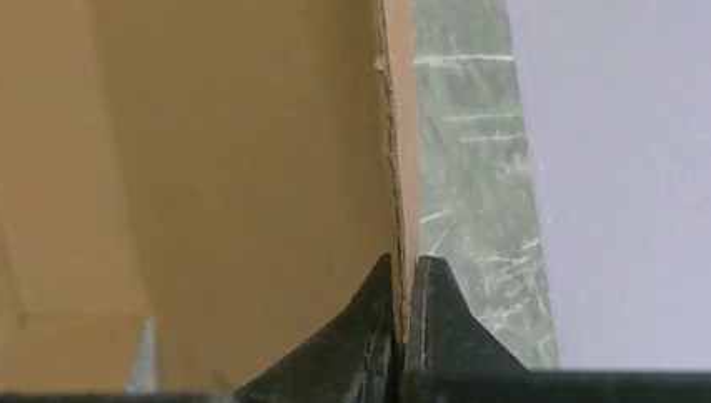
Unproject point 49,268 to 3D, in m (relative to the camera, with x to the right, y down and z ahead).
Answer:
(-0.122, 0.027, 0.307)

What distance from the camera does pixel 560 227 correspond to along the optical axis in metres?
0.600

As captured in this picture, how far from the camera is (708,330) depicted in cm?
53.1

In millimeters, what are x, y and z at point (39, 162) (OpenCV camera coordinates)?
(-121, -15, 295)

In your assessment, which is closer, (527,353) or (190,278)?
(190,278)

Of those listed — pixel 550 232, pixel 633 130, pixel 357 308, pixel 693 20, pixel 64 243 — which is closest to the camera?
pixel 357 308

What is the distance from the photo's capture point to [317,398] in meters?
0.076

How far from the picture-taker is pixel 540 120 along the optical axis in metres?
0.570

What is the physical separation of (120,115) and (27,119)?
33 mm

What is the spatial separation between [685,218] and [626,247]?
0.060 metres

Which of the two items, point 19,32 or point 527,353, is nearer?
point 19,32

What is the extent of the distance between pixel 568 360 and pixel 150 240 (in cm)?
46.4

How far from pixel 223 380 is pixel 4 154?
0.408ft

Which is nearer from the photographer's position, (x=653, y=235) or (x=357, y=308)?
(x=357, y=308)

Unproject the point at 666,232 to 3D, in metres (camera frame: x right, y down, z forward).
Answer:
(0.236, 0.024, 0.523)

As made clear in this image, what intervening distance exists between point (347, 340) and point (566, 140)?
19.56 inches

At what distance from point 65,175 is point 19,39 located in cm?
5.4

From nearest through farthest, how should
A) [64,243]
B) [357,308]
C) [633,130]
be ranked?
[357,308] < [64,243] < [633,130]

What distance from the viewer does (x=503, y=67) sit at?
547 mm

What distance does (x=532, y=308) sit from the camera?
62.1 centimetres

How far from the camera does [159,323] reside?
0.326 metres

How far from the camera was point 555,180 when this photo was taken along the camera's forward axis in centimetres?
58.4

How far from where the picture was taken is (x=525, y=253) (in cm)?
60.1
